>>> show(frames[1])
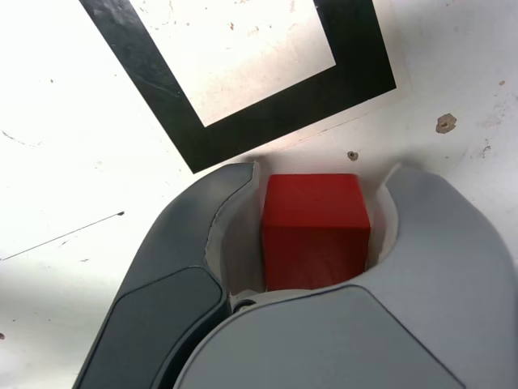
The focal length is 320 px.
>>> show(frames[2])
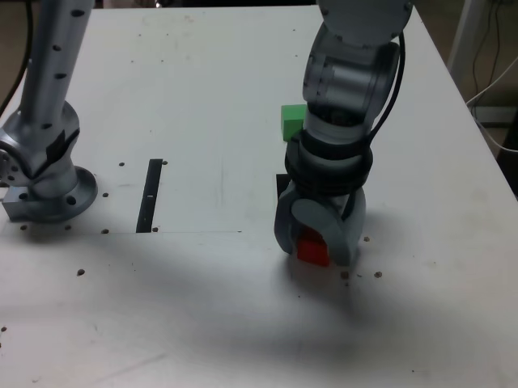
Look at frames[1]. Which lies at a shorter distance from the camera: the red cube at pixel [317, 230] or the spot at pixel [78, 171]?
The red cube at pixel [317, 230].
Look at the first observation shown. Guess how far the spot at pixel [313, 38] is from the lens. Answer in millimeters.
~118 millimeters.
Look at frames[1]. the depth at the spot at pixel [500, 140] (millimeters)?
~129 millimeters.
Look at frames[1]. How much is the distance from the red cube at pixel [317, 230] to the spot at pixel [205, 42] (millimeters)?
~84 millimeters.
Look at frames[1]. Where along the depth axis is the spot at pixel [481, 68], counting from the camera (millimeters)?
~116 millimeters.
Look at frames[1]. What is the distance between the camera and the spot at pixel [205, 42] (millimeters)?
~123 millimeters.
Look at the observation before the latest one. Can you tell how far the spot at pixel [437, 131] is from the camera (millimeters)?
~130 millimeters.
